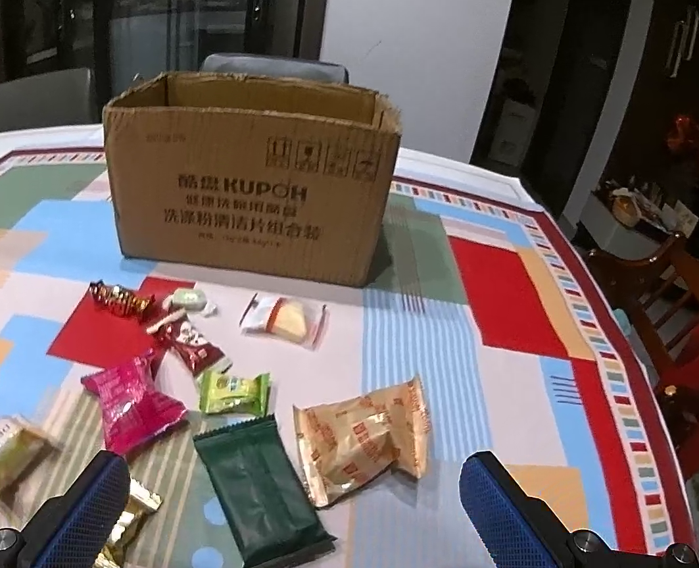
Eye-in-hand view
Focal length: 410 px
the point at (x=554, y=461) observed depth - 0.255 m
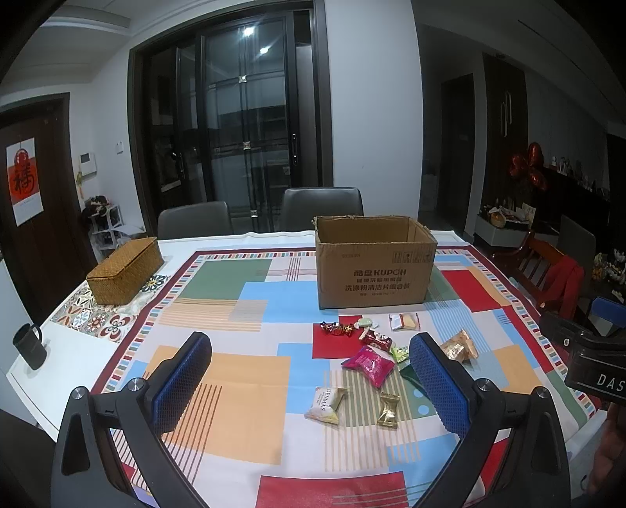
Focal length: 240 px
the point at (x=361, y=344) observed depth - 0.396 m
